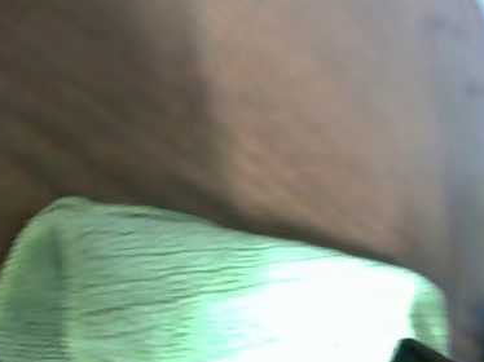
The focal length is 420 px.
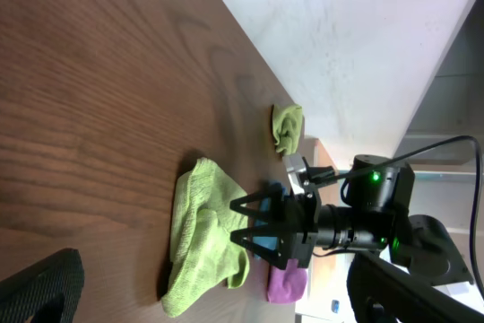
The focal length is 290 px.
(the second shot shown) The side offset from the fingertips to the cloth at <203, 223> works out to 1.2 cm left.
